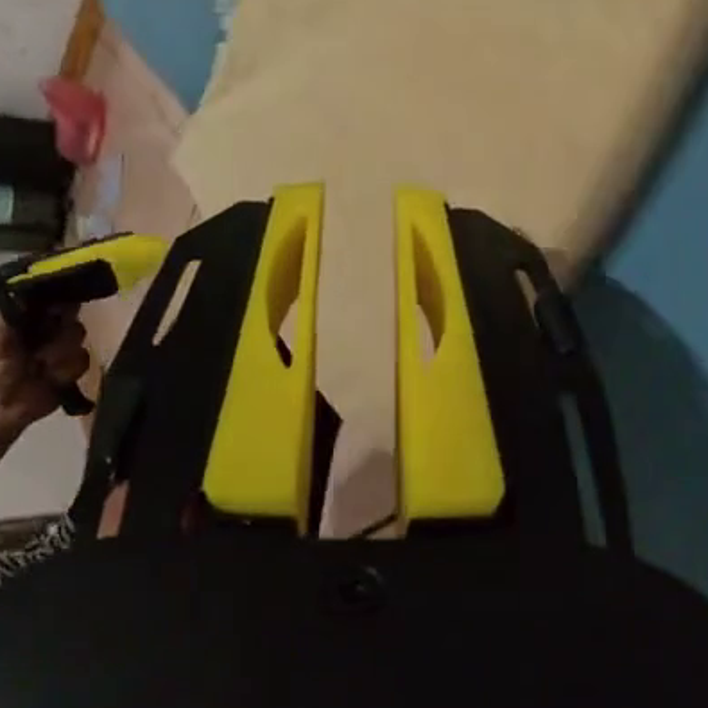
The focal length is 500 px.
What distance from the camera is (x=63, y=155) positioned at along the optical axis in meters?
2.287

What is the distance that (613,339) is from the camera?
0.666ft

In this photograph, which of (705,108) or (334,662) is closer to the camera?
(334,662)

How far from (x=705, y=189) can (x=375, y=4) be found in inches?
7.94

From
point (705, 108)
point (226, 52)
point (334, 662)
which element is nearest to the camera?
point (334, 662)

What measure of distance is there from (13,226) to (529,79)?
316.8cm

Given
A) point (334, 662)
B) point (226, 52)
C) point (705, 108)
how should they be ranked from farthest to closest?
point (226, 52)
point (705, 108)
point (334, 662)

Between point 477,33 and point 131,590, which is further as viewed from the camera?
point 477,33

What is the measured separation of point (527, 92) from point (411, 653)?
0.687ft

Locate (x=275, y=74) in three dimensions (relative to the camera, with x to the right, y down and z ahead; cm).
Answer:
(-5.5, -18.5, 30.1)

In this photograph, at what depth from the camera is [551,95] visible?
0.182 meters

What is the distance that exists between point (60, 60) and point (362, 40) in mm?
3124

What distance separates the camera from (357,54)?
25.2 cm

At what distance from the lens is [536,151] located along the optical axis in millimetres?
194

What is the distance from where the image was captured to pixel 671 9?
0.453 feet

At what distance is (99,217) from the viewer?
2.320 metres

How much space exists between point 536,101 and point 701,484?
17.7cm

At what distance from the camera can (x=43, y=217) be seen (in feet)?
8.564

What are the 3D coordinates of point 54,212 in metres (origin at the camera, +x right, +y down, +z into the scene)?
(-1.808, -0.752, 2.635)

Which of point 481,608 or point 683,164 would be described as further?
point 683,164

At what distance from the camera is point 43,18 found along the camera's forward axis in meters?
2.112

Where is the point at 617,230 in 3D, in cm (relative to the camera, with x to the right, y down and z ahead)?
(11.4, -4.8, 19.5)

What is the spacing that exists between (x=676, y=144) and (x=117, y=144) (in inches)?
99.72
